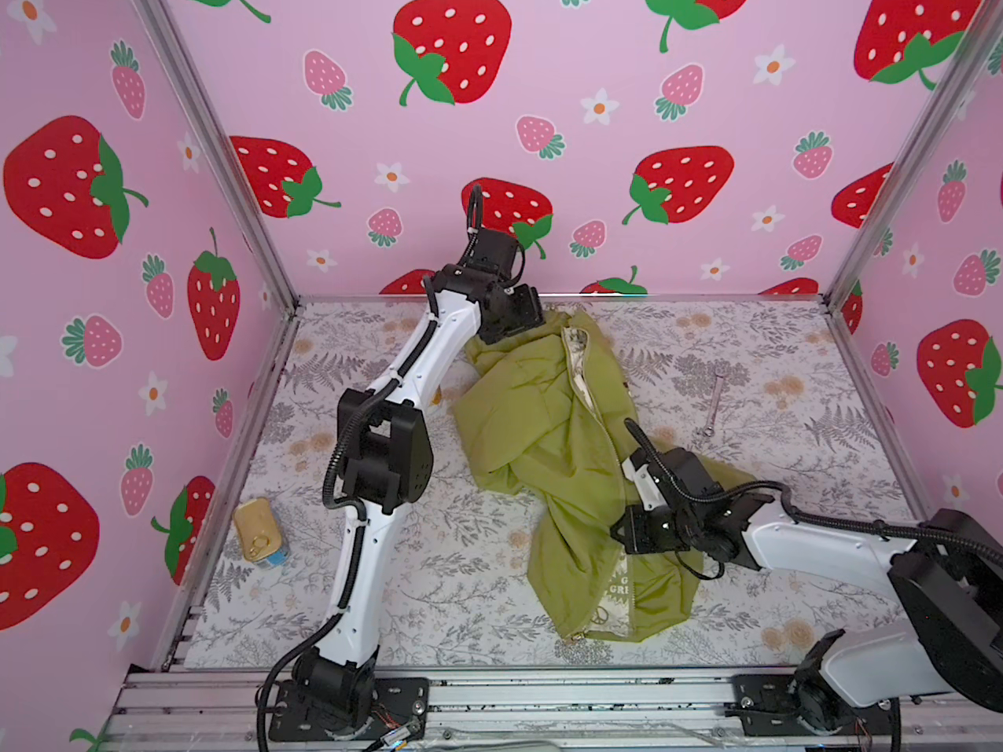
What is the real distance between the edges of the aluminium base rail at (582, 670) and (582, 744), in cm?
8.4
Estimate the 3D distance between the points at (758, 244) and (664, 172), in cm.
27.8
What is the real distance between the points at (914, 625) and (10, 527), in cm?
88.2
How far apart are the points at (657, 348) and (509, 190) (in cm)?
42.7
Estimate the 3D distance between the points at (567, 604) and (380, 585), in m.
0.293
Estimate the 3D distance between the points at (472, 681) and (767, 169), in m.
0.975
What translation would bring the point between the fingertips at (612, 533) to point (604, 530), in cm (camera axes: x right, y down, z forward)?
-1.2, -0.5, -0.1
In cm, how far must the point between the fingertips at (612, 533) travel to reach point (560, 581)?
11.3
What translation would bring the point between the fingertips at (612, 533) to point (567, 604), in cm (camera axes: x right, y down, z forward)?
-7.4, 8.1, -6.9
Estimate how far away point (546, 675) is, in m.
0.787
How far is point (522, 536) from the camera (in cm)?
91.2
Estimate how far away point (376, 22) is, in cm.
85.8
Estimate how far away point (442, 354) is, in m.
0.675
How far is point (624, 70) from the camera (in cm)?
91.3
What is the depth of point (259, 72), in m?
0.900
